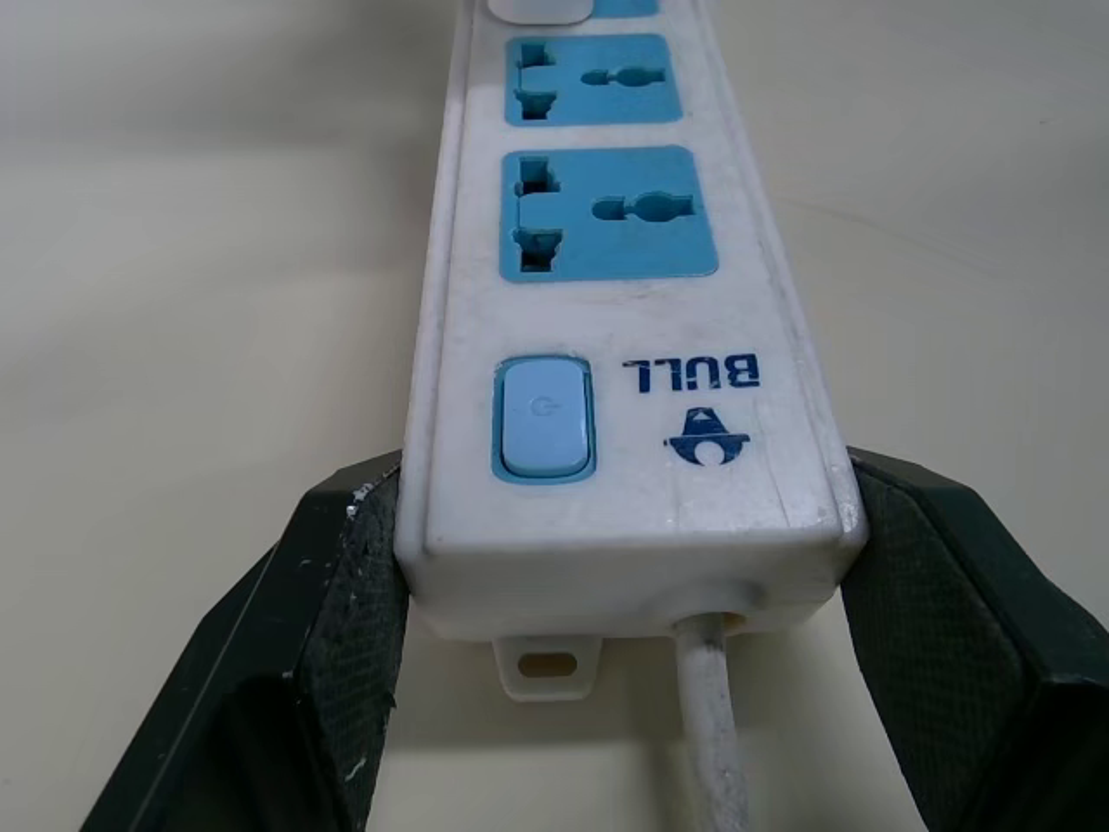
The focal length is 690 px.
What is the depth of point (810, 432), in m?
0.084
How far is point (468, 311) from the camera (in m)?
0.098
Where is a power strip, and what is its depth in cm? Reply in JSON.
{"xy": [626, 458], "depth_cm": 8.3}
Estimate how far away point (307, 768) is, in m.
0.062
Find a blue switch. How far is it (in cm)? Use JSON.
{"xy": [544, 437], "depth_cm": 8.5}
